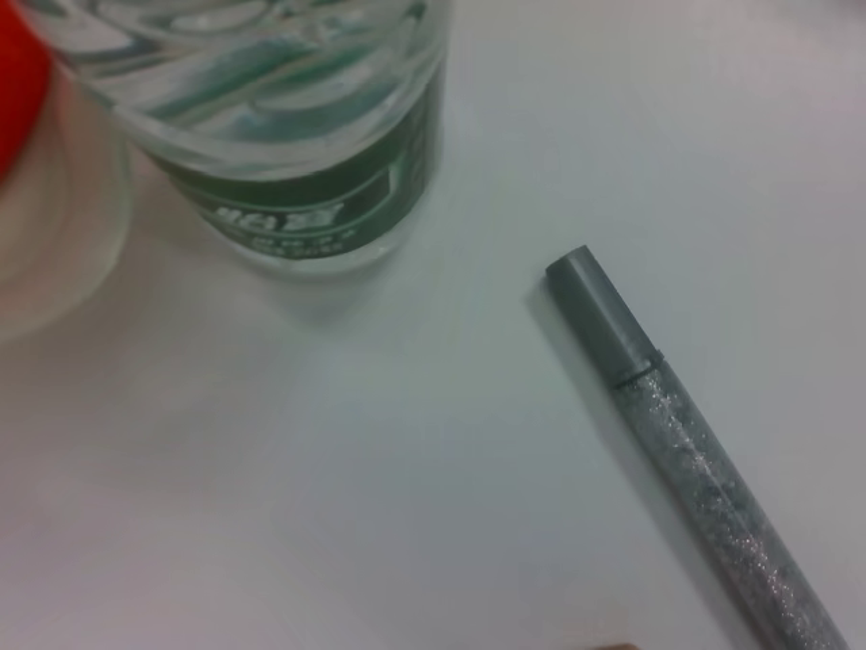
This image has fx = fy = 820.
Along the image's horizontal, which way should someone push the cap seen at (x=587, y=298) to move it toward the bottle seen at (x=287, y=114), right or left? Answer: left
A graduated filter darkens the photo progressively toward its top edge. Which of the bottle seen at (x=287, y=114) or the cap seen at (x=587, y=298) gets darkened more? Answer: the bottle
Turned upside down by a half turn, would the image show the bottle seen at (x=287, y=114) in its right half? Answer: yes
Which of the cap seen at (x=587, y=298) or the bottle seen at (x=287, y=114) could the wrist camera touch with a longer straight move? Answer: the cap
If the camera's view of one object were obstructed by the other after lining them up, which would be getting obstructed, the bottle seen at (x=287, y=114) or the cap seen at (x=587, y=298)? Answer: the cap
